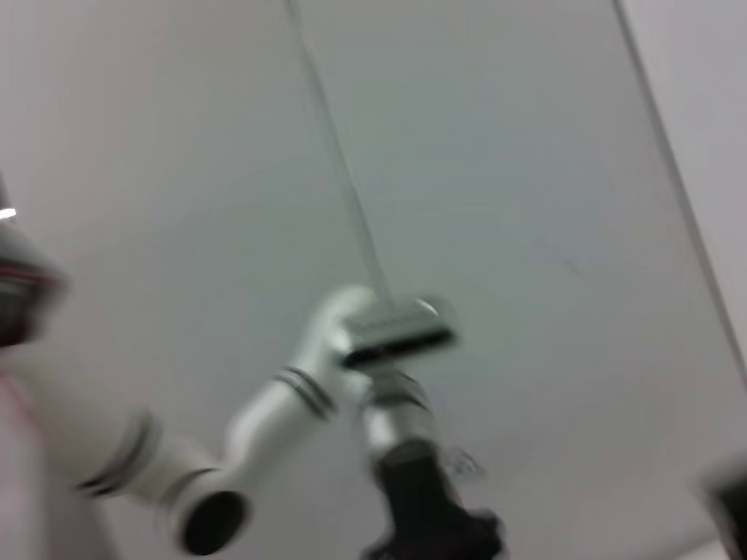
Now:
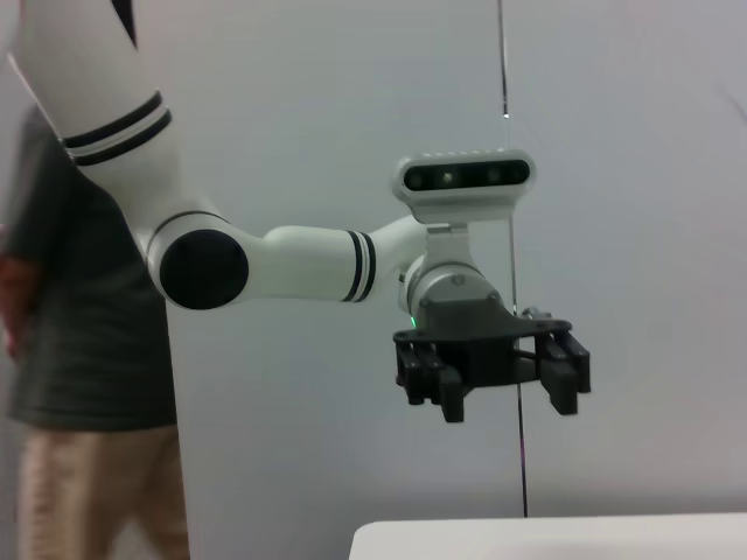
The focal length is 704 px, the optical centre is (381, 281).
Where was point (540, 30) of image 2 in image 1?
[417, 246]
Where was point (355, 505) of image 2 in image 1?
out of view
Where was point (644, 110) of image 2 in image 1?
[516, 288]
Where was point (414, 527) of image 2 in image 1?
out of view
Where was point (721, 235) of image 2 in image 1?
[605, 370]
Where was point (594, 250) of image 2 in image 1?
[512, 409]
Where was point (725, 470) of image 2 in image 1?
out of view
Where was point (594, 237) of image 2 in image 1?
[508, 398]
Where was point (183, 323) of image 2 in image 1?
out of view
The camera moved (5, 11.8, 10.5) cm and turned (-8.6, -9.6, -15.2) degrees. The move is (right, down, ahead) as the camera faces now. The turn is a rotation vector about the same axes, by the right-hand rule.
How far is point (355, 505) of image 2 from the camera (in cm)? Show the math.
Same point in image 1: out of view, so can't triangulate
Estimated depth ≈ 81.7 cm
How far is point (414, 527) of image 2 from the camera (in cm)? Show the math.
Same point in image 1: out of view, so can't triangulate
Estimated depth ≈ 72.8 cm
